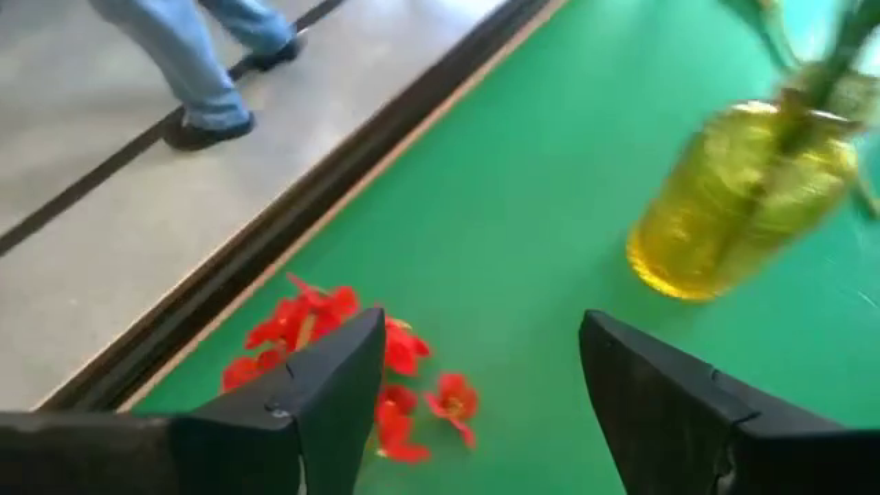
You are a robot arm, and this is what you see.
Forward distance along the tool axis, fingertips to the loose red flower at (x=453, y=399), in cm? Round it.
11 centimeters
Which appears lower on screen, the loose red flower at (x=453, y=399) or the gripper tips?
the loose red flower at (x=453, y=399)
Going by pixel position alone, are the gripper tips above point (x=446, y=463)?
yes
